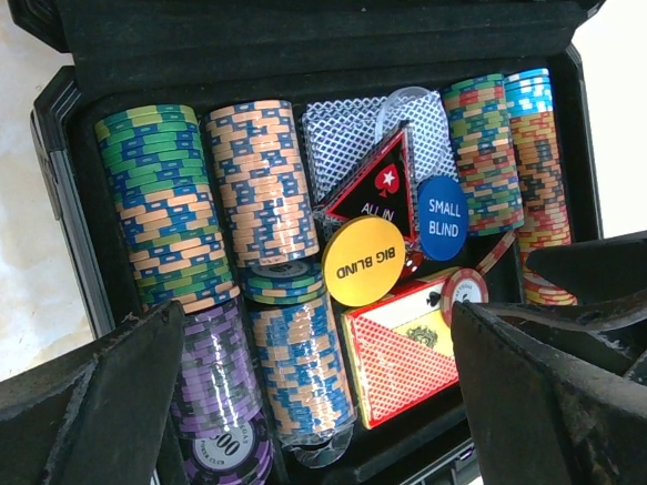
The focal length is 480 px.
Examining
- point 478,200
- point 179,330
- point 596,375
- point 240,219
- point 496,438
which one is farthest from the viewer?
point 478,200

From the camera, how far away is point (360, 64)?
0.735ft

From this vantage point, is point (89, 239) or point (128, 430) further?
point (89, 239)

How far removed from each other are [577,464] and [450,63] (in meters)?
0.233

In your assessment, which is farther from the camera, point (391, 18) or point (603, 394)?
point (391, 18)

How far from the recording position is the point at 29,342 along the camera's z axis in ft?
0.637

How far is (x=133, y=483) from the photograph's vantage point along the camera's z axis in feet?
0.350

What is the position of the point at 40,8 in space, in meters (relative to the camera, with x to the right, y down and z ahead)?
(-0.085, -0.070, 0.143)

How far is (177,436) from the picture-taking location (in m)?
0.190

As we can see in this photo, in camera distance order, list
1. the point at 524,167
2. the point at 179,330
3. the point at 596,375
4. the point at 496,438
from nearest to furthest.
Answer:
the point at 596,375 < the point at 496,438 < the point at 179,330 < the point at 524,167

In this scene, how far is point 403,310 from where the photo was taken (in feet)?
0.867

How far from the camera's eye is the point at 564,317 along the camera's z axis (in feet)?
0.651

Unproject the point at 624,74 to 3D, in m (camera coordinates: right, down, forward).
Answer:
(0.277, -0.154, 0.445)

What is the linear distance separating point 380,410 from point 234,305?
0.109m

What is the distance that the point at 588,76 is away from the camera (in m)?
0.413

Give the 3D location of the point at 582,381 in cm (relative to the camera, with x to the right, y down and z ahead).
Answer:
(4.6, 2.5, 8.5)

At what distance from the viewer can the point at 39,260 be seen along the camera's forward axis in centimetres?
19.6

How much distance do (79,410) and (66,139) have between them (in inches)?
4.25

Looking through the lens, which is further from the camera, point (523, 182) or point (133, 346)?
point (523, 182)

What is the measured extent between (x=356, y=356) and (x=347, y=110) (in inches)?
4.97

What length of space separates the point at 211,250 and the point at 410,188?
0.375 feet

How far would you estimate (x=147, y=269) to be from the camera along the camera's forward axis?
181 millimetres

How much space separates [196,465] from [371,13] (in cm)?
21.1
